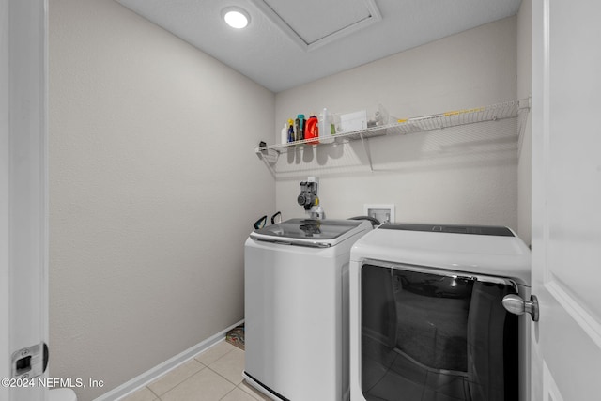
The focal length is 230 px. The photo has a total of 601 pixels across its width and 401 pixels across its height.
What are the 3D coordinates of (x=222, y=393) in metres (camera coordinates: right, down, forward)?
(-0.52, 1.28, 1.54)

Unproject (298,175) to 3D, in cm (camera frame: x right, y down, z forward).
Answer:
(-3, -28, 254)

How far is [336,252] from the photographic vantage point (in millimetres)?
1278

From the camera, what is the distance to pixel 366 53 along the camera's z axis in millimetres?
1975

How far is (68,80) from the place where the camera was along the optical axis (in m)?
1.29

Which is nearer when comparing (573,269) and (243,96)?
(573,269)

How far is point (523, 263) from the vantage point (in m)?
0.87

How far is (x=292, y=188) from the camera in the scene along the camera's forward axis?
260cm

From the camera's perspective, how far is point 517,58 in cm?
151

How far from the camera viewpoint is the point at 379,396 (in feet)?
3.76

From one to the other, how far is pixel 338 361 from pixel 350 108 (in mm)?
1996

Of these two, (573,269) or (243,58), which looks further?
(243,58)

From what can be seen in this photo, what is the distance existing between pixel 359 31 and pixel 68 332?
8.78 ft

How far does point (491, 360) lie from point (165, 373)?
2012mm

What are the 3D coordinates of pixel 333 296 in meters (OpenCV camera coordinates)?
(0.18, 0.51, 1.24)

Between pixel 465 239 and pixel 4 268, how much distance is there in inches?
59.2

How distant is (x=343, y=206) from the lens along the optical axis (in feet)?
7.30

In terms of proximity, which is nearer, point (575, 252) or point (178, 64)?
point (575, 252)

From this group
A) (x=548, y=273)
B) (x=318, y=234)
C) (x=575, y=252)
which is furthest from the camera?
(x=318, y=234)

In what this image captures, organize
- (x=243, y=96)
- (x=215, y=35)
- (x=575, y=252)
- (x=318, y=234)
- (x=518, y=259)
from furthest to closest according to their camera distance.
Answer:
(x=243, y=96) > (x=215, y=35) > (x=318, y=234) > (x=518, y=259) > (x=575, y=252)

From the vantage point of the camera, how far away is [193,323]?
189 centimetres

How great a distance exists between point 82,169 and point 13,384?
4.25 ft

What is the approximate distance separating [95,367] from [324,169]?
220 centimetres
